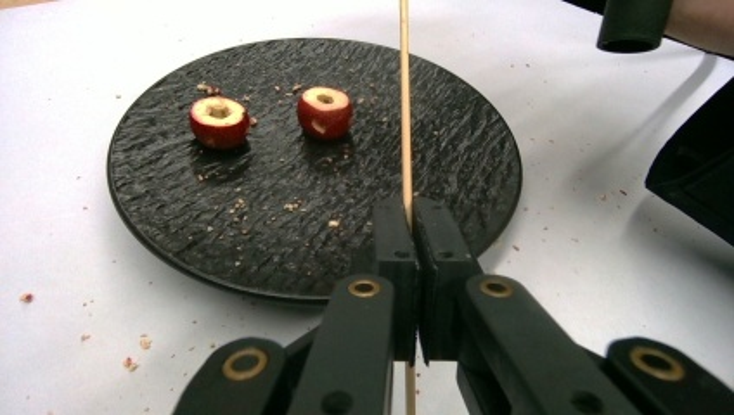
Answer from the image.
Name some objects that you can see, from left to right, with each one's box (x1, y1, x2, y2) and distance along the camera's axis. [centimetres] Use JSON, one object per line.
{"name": "black slate plate", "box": [107, 38, 521, 301], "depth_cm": 17.4}
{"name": "red cored apple", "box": [189, 97, 249, 150], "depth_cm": 18.8}
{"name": "red cored apple", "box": [298, 86, 353, 140], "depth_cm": 20.2}

